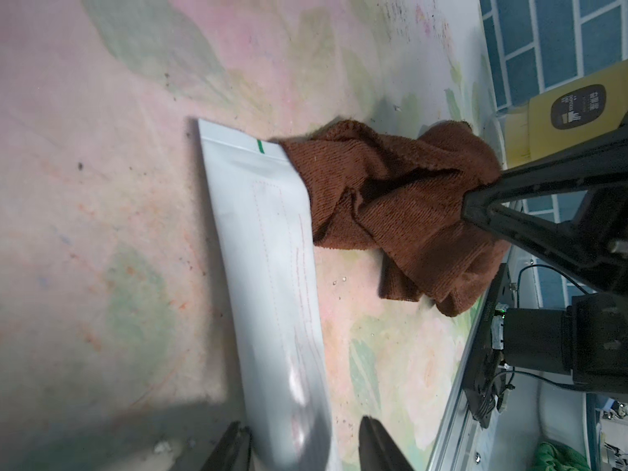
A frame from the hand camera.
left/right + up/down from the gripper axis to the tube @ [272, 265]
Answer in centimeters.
You'd move 1.2 cm to the left and 3.9 cm up.
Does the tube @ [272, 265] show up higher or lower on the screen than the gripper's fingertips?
In the 2D image, the tube @ [272, 265] appears higher than the gripper's fingertips.
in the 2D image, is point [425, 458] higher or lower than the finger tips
Point [425, 458] is lower in the 2D image.
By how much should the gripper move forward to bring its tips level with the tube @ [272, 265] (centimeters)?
Approx. 3.3 cm.
